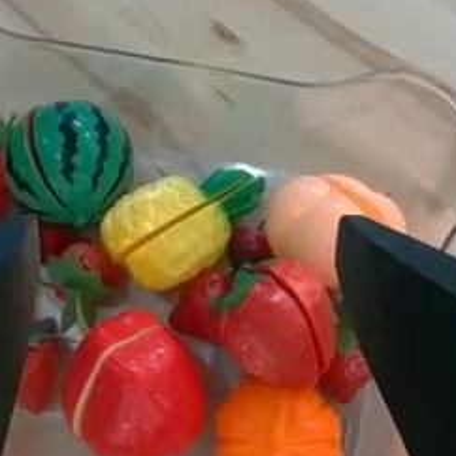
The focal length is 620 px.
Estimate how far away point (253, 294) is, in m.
0.24
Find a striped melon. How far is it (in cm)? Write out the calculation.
Pixel: (68, 159)
Endpoints: (61, 103), (78, 230)
Size in pixels = √((78 − 61)² + (230 − 103)²) = 128 px
Real size ≈ 6.0 cm
Depth = focal length × real size / size in pixels = 620 × 6.0 / 128 = 29.1 cm
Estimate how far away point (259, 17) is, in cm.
35.6
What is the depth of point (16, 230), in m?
0.10
